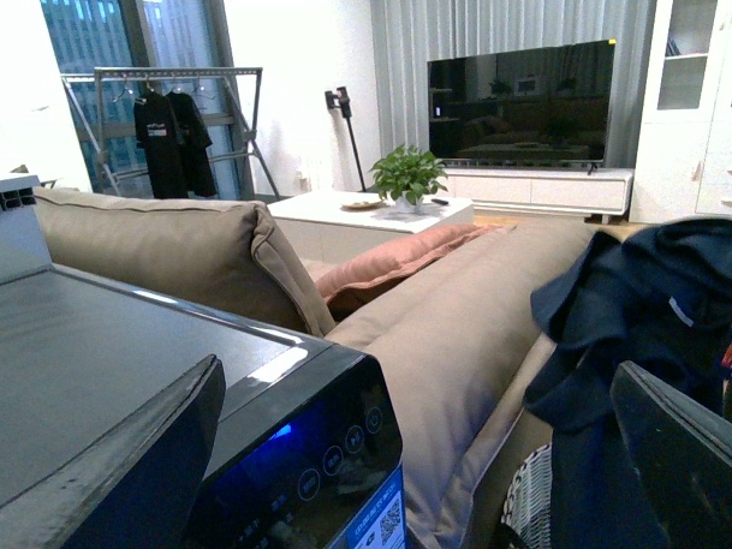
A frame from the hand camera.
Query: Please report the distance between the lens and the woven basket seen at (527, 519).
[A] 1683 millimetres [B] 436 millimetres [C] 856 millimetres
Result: [C] 856 millimetres
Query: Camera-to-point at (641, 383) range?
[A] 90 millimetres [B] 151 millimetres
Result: [A] 90 millimetres
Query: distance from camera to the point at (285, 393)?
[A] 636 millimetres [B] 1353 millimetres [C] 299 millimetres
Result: [C] 299 millimetres
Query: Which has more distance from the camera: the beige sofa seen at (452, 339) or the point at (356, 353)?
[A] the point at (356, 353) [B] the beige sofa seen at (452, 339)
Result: [B] the beige sofa seen at (452, 339)
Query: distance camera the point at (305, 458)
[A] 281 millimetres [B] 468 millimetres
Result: [A] 281 millimetres
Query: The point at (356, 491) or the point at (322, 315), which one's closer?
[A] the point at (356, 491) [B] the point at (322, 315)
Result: [A] the point at (356, 491)
